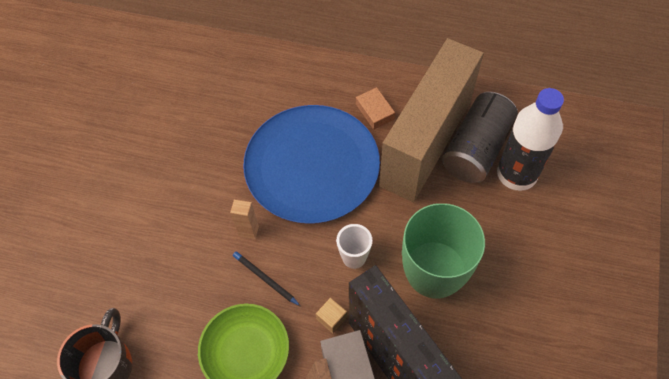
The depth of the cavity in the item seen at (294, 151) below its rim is 0.012 metres.
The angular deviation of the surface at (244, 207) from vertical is 90 degrees.
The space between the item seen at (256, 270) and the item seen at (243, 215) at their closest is 0.024 metres.
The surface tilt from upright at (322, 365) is 78 degrees.
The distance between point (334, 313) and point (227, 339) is 0.142 metres.
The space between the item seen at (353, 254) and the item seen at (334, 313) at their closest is 0.052 metres.
